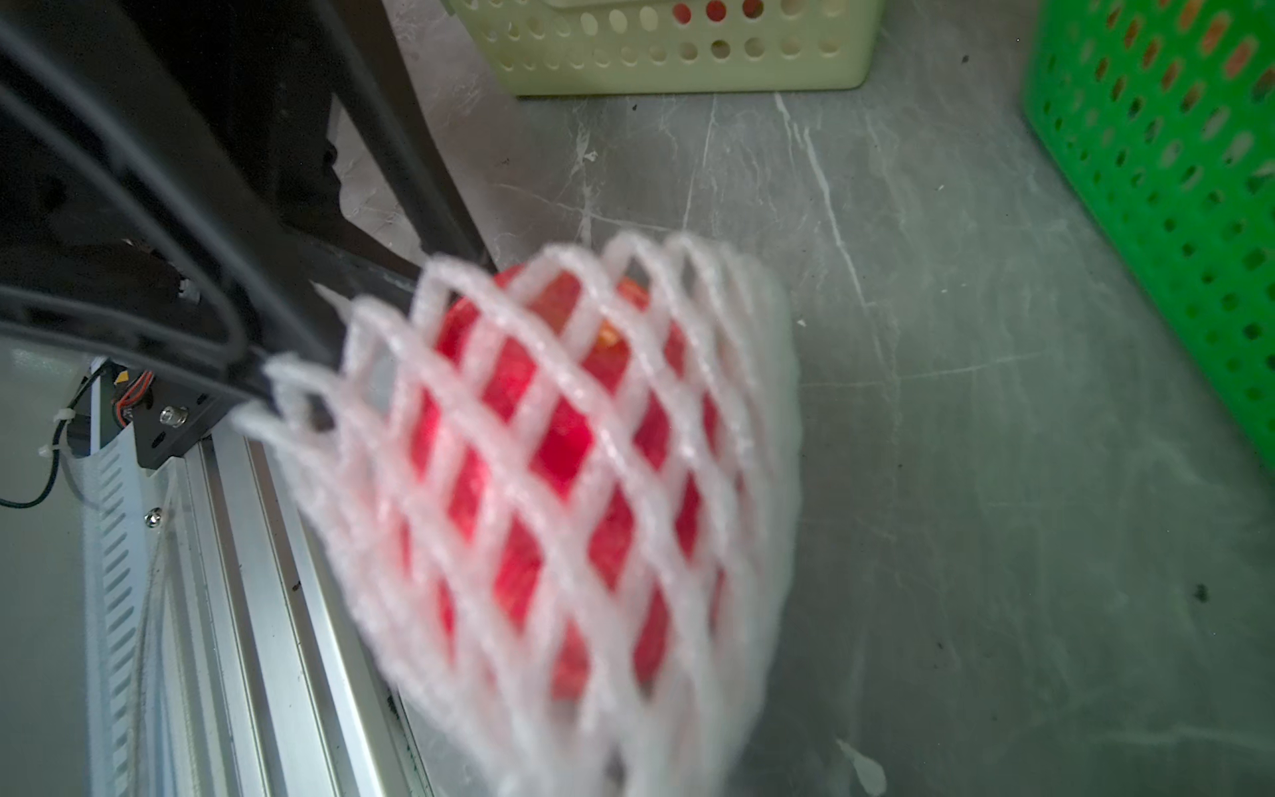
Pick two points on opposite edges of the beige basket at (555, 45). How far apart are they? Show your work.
Actual span ~ 18.3 cm
Edges: (479, 47), (872, 47)
Span in pixels = 872 - 479 = 393 px
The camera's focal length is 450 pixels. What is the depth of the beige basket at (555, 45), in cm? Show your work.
Distance = focal length * actual span / span in pixels = 450 * 18.3 / 393 = 21.0 cm
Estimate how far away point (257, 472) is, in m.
0.236
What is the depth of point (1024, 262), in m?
0.149
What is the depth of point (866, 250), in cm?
16.7
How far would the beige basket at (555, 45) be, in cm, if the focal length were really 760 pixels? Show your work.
Distance = focal length * actual span / span in pixels = 760 * 18.3 / 393 = 35.4 cm
